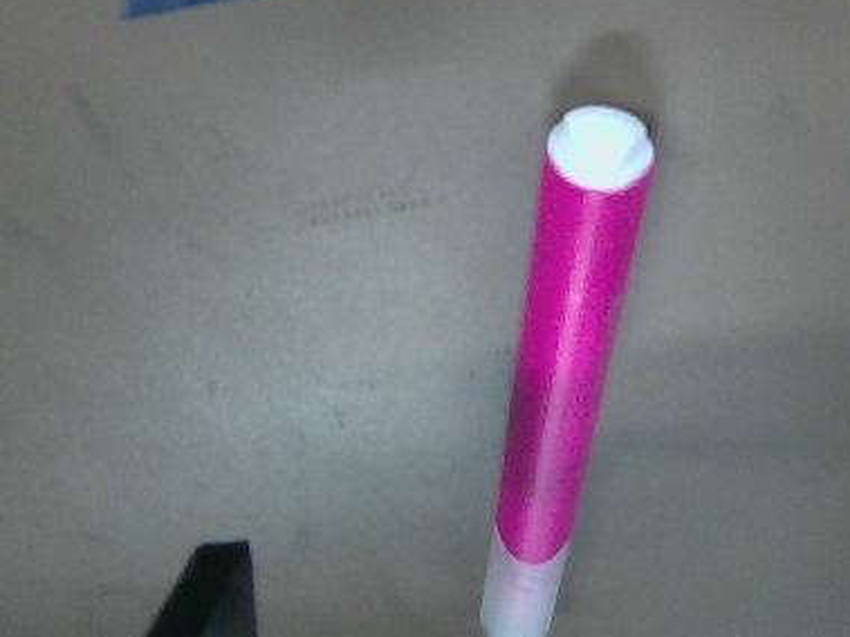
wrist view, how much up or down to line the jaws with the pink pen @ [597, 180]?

Up by 6.1 cm.

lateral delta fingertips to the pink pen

Right by 0.3 cm.

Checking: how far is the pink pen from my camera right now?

Around 14.3 cm.

